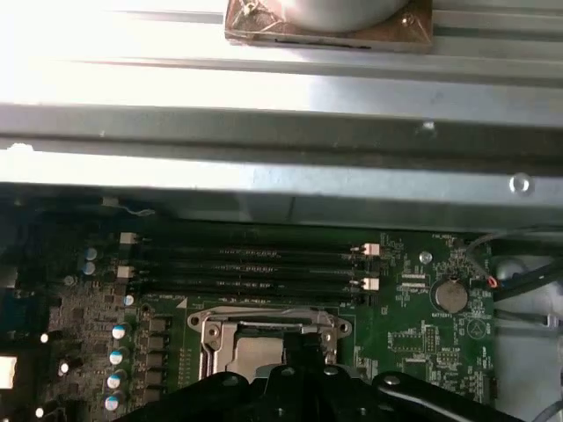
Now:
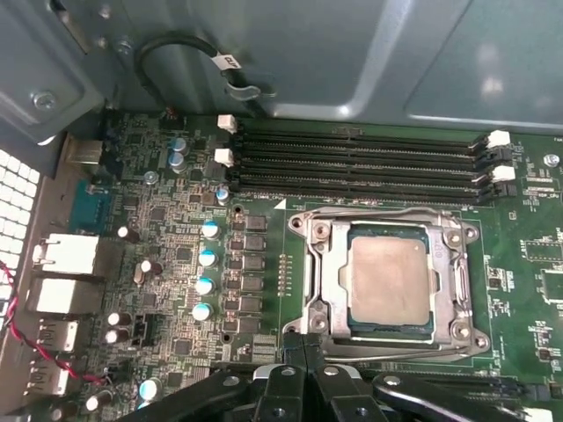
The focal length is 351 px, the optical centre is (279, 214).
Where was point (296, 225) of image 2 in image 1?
[194, 323]
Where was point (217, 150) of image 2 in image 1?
[120, 268]
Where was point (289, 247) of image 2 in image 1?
[189, 342]
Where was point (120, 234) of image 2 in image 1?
[43, 340]
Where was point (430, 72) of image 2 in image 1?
[294, 212]
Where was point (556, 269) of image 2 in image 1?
[415, 358]
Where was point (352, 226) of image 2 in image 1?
[239, 326]
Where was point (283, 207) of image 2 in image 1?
[184, 305]
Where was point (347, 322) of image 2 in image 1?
hidden
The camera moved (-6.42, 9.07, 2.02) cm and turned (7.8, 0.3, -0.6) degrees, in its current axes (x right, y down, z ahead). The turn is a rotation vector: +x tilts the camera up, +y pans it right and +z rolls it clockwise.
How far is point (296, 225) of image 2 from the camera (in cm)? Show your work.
Same point in image 1: (194, 323)
Lens distortion: small
With the camera's turn undone = (194, 323) rotated by (-7.8, -0.3, 0.6) degrees = (186, 377)
Disparity in y = 377 - 225 = 152 px
Pixels from centre = 377 - 214 = 163 px
Depth = (focal length * move down - pixels from centre * move ahead) / disparity = (351 * 9.07 - 163 * 2.02) / 152 = (3183.57 - 329.26) / 152 = 2854.31 / 152 = 18.8 cm
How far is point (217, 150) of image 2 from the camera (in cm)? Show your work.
Same point in image 1: (120, 268)
Lens distortion: small
With the camera's turn undone = (120, 268) rotated by (-7.8, -0.3, 0.6) degrees = (112, 317)
Disparity in y = 317 - 150 = 167 px
Pixels from centre = 317 - 214 = 103 px
Depth = (focal length * move down - pixels from centre * move ahead) / disparity = (351 * 9.07 - 103 * 2.02) / 167 = (3183.57 - 208.06) / 167 = 2975.51 / 167 = 17.8 cm
